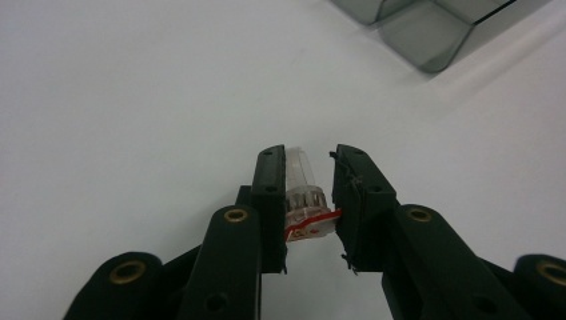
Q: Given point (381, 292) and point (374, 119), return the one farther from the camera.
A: Point (374, 119).
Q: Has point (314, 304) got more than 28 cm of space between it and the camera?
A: No.
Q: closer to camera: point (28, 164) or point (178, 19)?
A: Point (28, 164).
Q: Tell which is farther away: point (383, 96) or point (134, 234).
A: Point (383, 96).
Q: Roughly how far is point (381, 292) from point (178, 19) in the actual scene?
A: Roughly 23.4 cm.
